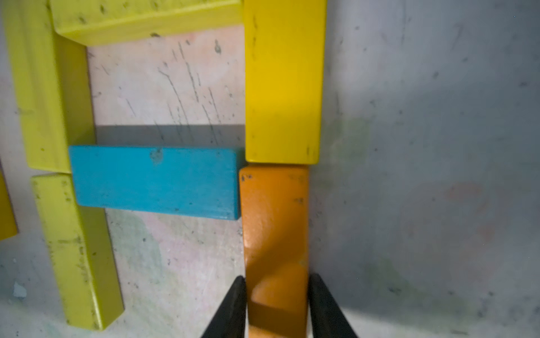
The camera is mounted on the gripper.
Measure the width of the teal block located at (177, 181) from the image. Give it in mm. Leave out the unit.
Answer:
30
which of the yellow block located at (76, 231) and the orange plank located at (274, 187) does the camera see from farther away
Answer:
yellow block
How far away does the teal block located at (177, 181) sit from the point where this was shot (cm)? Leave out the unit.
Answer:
8.8
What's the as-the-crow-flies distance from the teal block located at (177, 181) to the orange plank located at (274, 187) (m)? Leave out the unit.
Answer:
0.046
